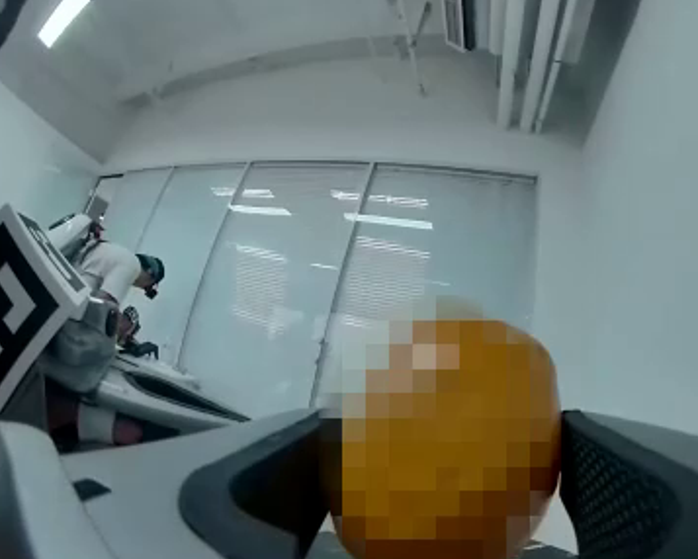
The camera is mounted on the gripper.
The surface at 436,96 sits 204.2 cm from the camera.
The nearer to the camera, of the surface at 528,401 and the surface at 567,112, is the surface at 528,401.
Measured in 3D, the distance from the surface at 218,323 to the fruit at 446,446 is 226.7 cm.
The camera is separated from the fruit at 446,446 by 6.0 cm.
From the viewpoint of this photo, the surface at 626,182 is 79.7 cm away.
The estimated depth of the surface at 218,323 from the camera is 210.8 cm.
